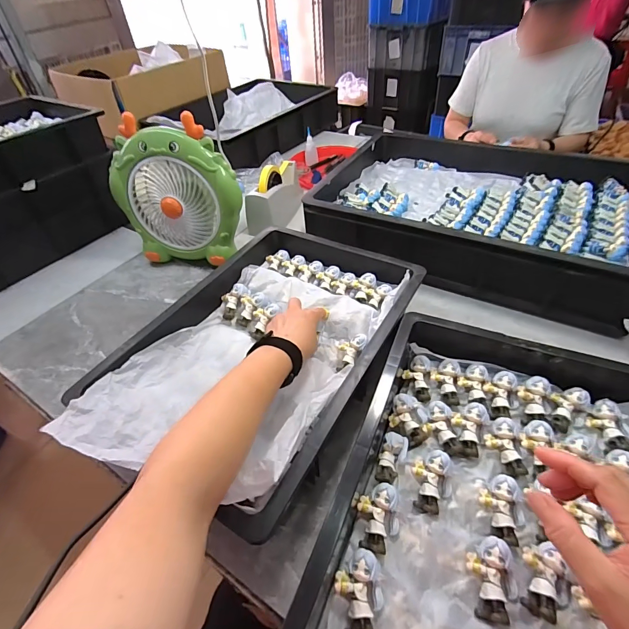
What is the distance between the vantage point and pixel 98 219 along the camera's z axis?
0.850 metres

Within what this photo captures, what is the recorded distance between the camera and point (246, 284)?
2.031 ft

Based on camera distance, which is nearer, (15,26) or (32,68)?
(15,26)

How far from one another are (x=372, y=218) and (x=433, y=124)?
1.857 meters

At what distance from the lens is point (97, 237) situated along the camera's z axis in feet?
2.878

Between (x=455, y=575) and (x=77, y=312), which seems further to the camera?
(x=77, y=312)

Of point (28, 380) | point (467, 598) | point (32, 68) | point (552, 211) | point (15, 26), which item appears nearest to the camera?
point (467, 598)

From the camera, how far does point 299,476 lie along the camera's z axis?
1.134ft

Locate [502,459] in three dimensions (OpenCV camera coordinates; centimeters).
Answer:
(21.0, 16.2, 40.1)

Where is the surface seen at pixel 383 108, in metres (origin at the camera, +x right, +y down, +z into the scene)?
(0.445, -1.334, 2.295)

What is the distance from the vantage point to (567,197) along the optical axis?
693 mm

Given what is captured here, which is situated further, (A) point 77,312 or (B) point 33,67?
(B) point 33,67

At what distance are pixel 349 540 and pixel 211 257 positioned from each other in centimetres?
56.3

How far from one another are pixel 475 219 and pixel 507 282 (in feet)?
0.508

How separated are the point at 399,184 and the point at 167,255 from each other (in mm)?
552

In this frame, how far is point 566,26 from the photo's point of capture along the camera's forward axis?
35.41 inches

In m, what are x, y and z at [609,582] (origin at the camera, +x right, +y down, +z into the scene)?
(0.175, 0.159, 0.214)

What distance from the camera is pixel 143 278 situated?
2.481ft

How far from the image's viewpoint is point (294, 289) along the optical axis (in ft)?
1.957

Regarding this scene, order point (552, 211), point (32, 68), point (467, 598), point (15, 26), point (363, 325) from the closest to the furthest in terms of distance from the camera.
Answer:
1. point (467, 598)
2. point (363, 325)
3. point (552, 211)
4. point (15, 26)
5. point (32, 68)

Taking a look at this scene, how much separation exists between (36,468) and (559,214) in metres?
2.136

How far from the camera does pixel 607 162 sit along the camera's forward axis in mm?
706

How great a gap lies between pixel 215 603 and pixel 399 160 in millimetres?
999
